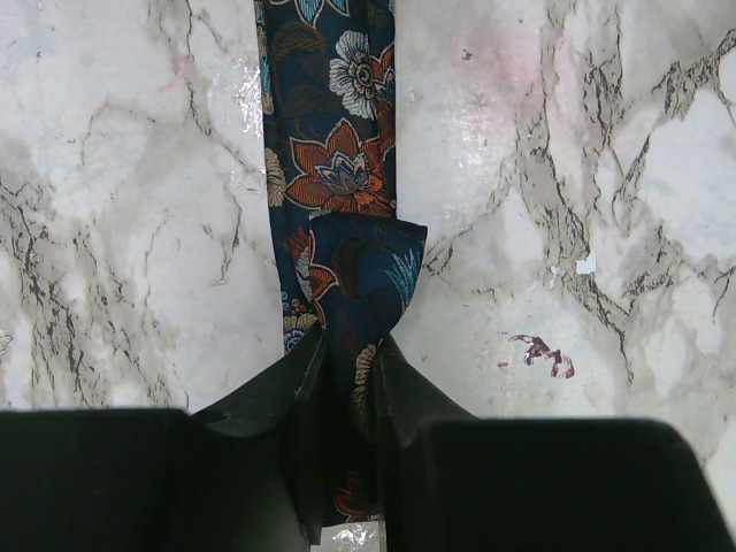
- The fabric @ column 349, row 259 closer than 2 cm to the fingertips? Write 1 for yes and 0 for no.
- 0
